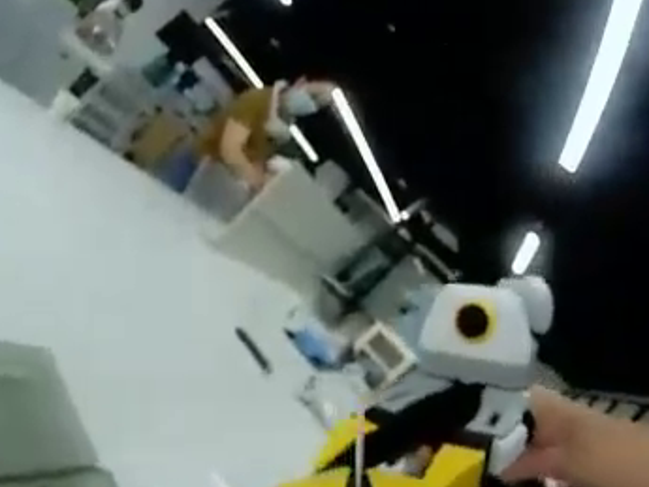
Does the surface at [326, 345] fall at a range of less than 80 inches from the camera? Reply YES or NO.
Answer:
YES
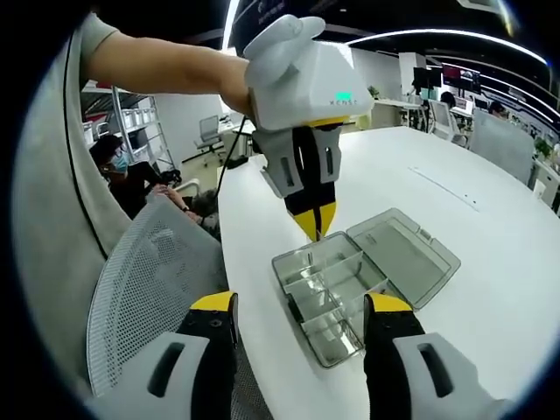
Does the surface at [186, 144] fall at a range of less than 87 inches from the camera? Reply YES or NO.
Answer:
NO
